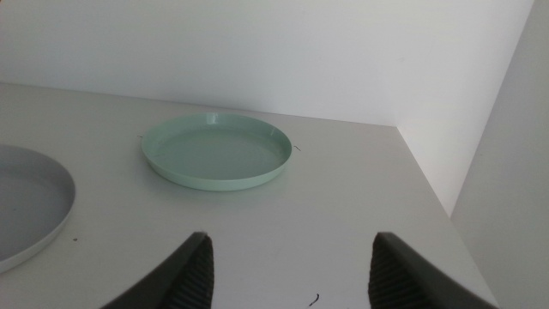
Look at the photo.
If the gripper moves 600 millimetres in the direction it points, is it still short of the pale mint green bowl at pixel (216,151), or not? Return a boolean. False
Is the pale mint green bowl to the gripper's left or to its right? Tell me briefly. Left for the pale mint green bowl.
